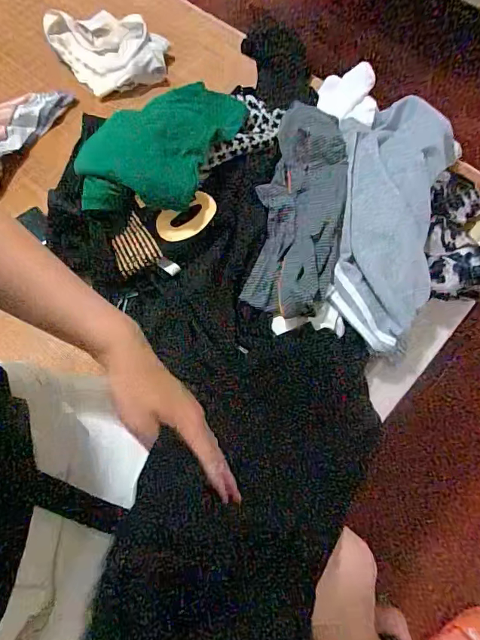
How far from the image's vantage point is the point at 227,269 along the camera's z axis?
23.83 inches

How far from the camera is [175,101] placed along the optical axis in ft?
2.173

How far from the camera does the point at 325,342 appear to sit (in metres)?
0.563

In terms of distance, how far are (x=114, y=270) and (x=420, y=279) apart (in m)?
0.406

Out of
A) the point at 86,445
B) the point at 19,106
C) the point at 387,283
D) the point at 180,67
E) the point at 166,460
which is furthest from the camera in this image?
the point at 180,67

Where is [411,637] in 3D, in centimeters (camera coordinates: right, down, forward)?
(30.7, 57.5, 78.4)

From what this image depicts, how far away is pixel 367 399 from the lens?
0.582 m

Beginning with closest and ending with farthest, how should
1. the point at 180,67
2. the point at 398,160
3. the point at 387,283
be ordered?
the point at 387,283, the point at 398,160, the point at 180,67

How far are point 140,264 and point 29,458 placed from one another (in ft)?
1.026

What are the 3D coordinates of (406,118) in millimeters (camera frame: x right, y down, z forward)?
(258, -314, 713)

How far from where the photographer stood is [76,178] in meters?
0.619

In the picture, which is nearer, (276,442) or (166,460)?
(166,460)

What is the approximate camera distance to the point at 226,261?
609 mm

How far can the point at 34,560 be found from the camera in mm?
350

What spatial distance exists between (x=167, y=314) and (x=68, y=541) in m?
0.305

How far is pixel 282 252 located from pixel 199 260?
0.116 meters

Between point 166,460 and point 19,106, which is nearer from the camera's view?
point 166,460

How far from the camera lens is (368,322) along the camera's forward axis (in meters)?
0.566

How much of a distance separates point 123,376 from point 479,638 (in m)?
0.875

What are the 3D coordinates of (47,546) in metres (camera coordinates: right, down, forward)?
(-0.166, 0.195, 0.358)

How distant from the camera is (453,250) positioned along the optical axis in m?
0.602

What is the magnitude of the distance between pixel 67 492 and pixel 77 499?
0.011 meters

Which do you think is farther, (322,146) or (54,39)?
(54,39)
